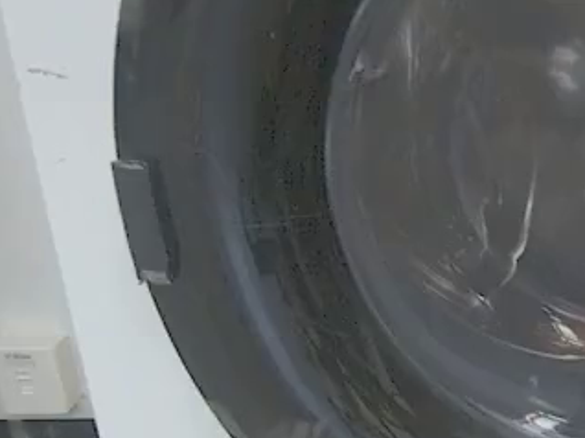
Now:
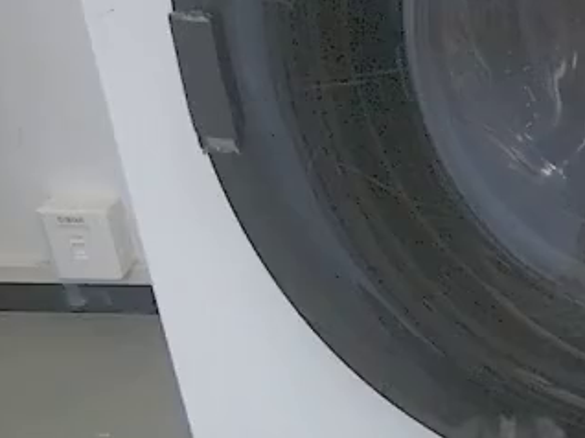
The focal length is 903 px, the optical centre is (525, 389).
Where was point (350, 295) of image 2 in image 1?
[280, 415]
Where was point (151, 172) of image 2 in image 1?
[94, 305]
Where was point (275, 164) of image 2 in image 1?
[209, 296]
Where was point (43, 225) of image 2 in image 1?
out of view
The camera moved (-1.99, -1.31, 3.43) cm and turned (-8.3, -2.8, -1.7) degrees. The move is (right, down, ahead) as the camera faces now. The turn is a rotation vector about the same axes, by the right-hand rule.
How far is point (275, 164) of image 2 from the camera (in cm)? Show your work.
Same point in image 1: (209, 296)
Lens distortion: small
Without the rotation = (209, 296) rotated by (8.3, 2.8, 1.7) degrees = (255, 155)
Parallax in x = 255 - 275 = -20 px
Pixels from centre = 255 - 525 = -270 px
Depth = (focal length * move right - pixels from centre * move ahead) / parallax = (903 * (-1.99) - (-270) * 3.43) / (-20) = (-1796.97 - (-926.1)) / (-20) = -870.87 / (-20) = 43.5 cm
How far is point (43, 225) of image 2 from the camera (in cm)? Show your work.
Same point in image 1: out of view, so can't triangulate
Depth by eye: about 114.2 cm
